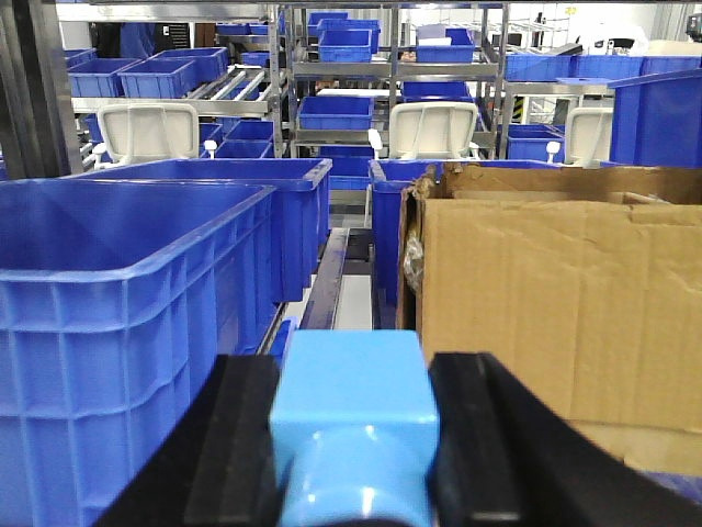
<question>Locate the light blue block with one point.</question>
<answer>[351, 373]</answer>
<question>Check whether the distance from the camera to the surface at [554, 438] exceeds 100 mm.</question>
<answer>Nope.</answer>
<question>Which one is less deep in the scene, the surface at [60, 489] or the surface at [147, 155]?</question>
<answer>The surface at [60, 489].</answer>
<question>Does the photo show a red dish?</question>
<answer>Nope.</answer>
